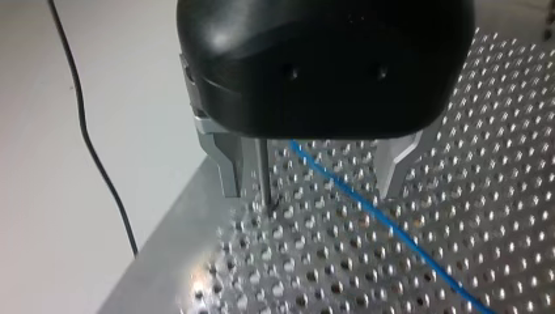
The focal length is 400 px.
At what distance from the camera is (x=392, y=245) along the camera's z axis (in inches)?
12.53

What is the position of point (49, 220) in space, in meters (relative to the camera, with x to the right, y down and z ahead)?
(-0.225, 0.049, 0.385)

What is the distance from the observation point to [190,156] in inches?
15.54

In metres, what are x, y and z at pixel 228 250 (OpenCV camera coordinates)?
(-0.043, 0.065, 0.320)

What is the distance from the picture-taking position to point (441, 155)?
1.184ft

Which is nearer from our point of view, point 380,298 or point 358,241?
point 380,298

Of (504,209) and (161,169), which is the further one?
(161,169)

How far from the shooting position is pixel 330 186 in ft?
1.138

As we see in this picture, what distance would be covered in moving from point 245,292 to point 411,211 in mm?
151

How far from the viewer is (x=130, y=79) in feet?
1.450

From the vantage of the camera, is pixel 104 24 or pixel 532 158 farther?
pixel 104 24

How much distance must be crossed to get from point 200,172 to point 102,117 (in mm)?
143

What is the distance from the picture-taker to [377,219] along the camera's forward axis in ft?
1.081

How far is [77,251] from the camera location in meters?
0.365

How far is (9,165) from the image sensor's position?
16.60 inches

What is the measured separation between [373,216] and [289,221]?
0.229 ft

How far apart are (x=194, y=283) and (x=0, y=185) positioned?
0.256m
